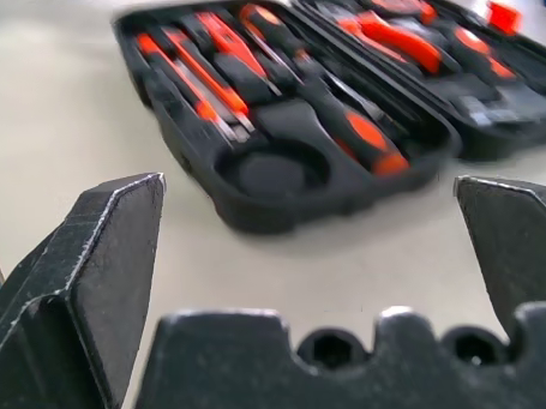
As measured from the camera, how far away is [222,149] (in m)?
0.232

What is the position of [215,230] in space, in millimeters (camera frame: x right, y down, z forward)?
(-26, 12, 220)

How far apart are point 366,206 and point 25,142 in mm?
180

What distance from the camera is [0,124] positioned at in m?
0.263

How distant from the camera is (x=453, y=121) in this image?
260 millimetres

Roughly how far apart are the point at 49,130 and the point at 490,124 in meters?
0.246

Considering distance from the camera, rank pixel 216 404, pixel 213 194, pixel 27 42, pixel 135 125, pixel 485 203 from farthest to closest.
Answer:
1. pixel 27 42
2. pixel 135 125
3. pixel 213 194
4. pixel 485 203
5. pixel 216 404

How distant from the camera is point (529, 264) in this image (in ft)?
0.249

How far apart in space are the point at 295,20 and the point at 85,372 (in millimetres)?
331

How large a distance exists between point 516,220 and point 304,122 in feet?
0.589

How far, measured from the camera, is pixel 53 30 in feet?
1.194

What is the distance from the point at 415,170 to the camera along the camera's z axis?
22.4 cm

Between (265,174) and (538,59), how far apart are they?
0.755 ft

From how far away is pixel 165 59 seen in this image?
0.985 ft

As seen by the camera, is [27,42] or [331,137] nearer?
[331,137]

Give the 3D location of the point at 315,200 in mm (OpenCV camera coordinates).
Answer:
(18, -2, 204)

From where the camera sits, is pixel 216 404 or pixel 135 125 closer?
pixel 216 404

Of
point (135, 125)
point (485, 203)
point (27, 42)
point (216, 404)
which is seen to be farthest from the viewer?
point (27, 42)

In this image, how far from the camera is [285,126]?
24.8cm

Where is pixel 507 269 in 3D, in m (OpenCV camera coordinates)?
(0.041, 0.011, 0.084)

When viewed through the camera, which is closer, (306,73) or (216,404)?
(216,404)

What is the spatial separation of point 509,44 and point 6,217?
13.45 inches

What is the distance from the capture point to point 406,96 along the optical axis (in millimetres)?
272
